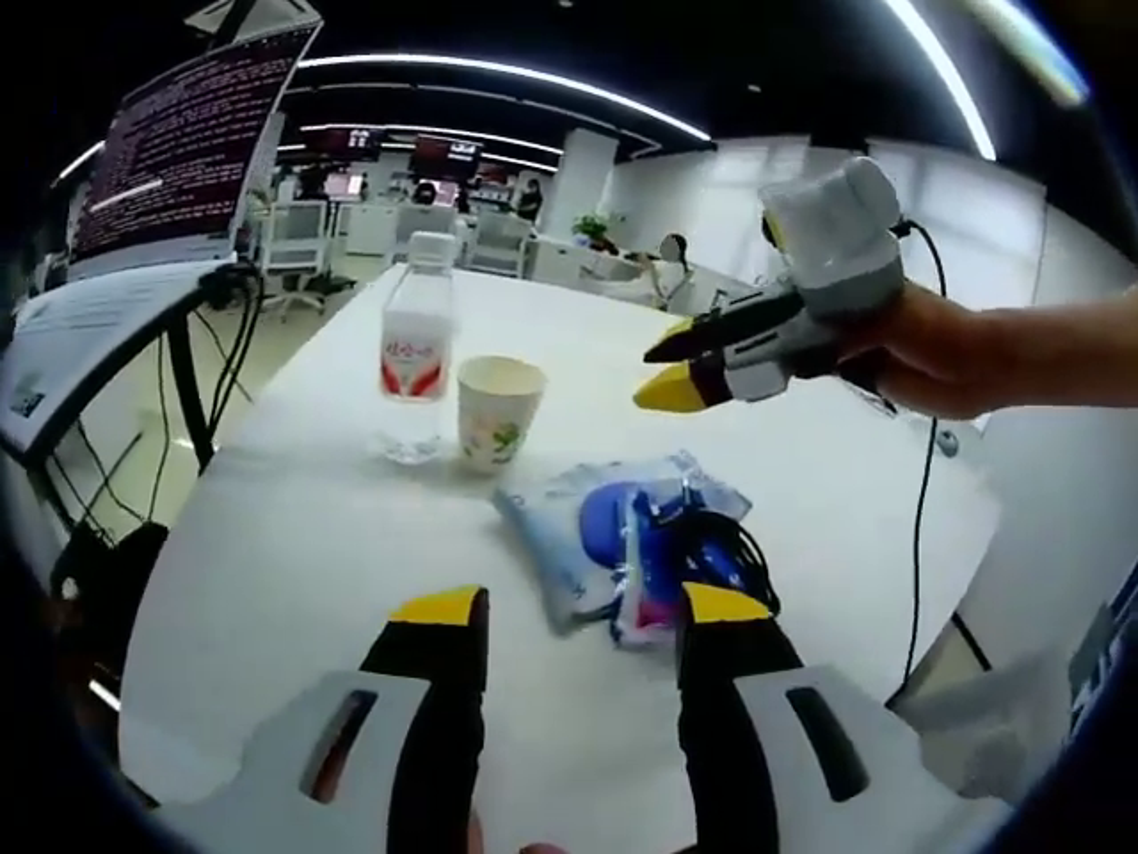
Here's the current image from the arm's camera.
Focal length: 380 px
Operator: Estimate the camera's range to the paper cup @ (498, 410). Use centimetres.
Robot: 26.5 centimetres
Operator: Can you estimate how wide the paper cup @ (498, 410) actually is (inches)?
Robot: 2.2 inches
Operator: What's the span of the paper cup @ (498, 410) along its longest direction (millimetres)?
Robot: 95 millimetres
